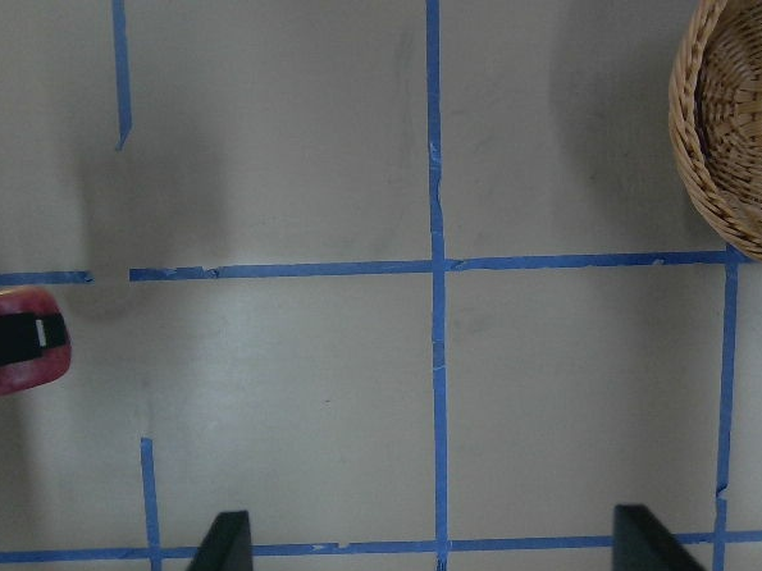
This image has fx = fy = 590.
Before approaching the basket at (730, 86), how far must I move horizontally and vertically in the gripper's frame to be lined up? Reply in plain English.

In the gripper's own frame, pointing the fingers straight at the basket at (730, 86) calls for a shift of 25 cm right and 20 cm up.

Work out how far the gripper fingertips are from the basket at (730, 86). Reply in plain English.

The distance separating the basket from the fingertips is 44 cm.

